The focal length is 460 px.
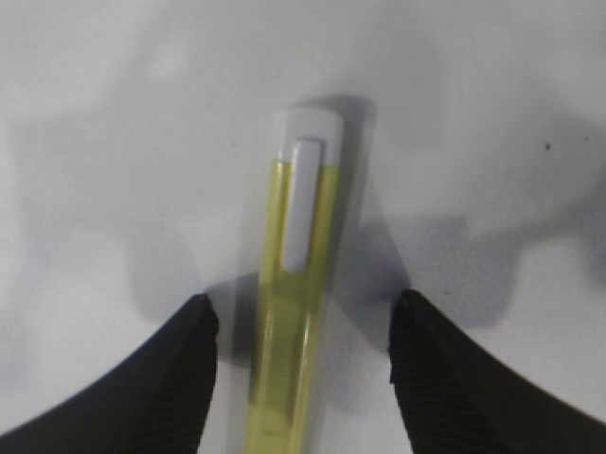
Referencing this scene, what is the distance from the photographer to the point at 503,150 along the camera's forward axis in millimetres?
108

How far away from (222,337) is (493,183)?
0.257 feet

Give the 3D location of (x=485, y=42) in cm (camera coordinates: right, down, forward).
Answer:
(4.0, -3.7, 10.3)

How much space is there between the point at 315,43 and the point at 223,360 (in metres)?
0.08

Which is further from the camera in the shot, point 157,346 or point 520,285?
point 520,285

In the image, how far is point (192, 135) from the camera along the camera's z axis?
11.0cm

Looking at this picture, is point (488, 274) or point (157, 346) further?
point (488, 274)

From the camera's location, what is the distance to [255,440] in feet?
0.39

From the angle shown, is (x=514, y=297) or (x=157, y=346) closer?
(x=157, y=346)

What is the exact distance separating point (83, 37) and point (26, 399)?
3.87 inches

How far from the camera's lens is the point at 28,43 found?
0.349ft

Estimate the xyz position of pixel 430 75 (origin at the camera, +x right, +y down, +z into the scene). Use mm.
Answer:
(28, -30, 105)

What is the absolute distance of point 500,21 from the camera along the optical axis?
0.334ft

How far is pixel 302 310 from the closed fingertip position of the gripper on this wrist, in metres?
0.01

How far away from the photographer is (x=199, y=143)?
4.34 inches

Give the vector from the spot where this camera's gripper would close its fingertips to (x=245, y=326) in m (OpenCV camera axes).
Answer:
(-0.014, 0.005, 0.000)

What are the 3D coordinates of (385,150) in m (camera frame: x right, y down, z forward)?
(0.019, -0.014, 0.109)

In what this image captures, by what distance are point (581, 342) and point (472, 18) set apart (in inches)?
3.34

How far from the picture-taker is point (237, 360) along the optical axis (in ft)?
0.41

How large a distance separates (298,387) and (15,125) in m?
0.09

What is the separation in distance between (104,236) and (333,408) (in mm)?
75

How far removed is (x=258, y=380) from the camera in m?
0.12

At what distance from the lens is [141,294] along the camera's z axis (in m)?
0.12

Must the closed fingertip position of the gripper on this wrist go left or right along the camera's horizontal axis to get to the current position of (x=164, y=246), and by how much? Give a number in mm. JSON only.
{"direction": "left", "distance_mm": 34}

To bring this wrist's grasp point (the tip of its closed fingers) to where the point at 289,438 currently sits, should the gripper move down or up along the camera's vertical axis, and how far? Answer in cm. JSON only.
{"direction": "down", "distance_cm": 3.3}
